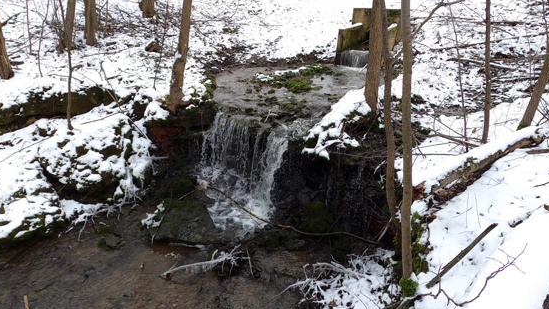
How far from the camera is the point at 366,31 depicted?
12.0 m

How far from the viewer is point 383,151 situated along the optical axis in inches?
224

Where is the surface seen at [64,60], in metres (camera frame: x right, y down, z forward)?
(-5.02, -2.25, 8.52)

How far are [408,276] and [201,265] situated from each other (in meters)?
3.18

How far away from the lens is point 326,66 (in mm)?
11021

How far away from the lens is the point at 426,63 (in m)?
9.14

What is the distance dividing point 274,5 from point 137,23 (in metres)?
6.20

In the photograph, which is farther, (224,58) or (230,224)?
(224,58)

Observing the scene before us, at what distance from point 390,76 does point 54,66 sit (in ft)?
26.3

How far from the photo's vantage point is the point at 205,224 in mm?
6105

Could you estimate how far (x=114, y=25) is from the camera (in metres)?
11.3

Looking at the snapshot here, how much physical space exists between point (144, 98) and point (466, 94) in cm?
684

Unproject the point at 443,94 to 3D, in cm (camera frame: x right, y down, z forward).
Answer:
(360, -128, 780)

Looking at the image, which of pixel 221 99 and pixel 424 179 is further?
pixel 221 99

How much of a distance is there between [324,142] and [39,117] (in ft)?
18.4

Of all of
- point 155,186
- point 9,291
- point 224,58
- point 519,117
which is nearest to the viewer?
point 9,291

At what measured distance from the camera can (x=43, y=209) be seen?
5908mm

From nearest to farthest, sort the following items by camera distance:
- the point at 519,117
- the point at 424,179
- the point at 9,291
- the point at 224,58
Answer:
the point at 424,179
the point at 9,291
the point at 519,117
the point at 224,58

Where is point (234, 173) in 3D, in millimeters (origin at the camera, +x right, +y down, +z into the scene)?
(-839, 397, 7528)

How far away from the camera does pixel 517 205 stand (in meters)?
3.54

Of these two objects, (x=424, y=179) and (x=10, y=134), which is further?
(x=10, y=134)

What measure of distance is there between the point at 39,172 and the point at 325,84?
22.0ft

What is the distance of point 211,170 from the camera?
7.70 meters
